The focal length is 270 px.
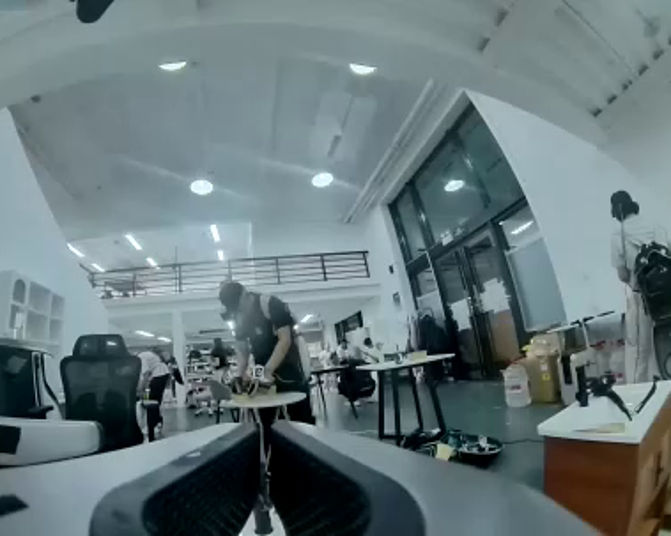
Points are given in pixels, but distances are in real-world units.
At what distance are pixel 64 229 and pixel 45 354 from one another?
7310 mm

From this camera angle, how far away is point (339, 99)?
4759 millimetres

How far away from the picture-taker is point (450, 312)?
17.885 feet

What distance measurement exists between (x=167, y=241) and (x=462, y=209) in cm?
708.6

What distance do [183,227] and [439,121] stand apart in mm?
6555

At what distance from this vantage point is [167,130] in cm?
428.9

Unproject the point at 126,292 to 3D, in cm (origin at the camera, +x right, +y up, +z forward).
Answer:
(-528.4, -57.0, 543.3)

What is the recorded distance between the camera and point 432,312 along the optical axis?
19.043 feet

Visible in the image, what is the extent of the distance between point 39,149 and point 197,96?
12.471 feet

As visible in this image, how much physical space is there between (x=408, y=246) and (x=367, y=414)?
4.335 metres

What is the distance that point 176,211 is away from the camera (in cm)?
612.0

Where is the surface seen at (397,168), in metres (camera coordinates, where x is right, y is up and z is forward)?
(1.452, 2.240, 6.068)

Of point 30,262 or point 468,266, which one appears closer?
point 30,262

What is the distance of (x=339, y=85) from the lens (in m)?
4.492

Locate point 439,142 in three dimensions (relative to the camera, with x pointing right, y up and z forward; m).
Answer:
(2.166, 2.506, 5.226)

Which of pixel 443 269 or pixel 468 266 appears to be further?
pixel 443 269

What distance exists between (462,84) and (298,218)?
20.847 ft

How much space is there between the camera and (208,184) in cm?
564.3

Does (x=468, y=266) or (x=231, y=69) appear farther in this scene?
(x=468, y=266)

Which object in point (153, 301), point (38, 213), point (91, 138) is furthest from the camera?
point (153, 301)

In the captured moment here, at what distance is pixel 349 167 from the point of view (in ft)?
21.164

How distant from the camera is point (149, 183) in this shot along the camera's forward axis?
5193 millimetres

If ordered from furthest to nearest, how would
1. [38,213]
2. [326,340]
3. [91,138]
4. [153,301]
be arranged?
[326,340] > [153,301] > [91,138] > [38,213]
